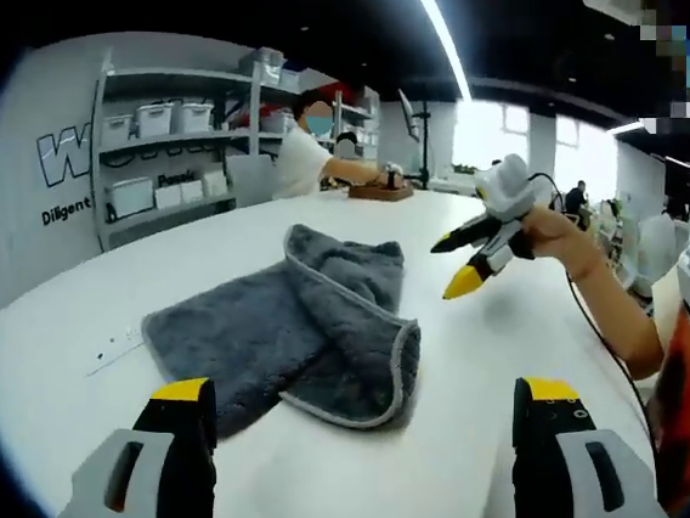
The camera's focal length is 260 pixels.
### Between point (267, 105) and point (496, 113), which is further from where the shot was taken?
point (496, 113)

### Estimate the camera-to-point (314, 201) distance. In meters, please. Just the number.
1.20

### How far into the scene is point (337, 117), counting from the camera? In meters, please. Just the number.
3.30

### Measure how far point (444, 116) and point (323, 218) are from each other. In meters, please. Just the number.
5.63

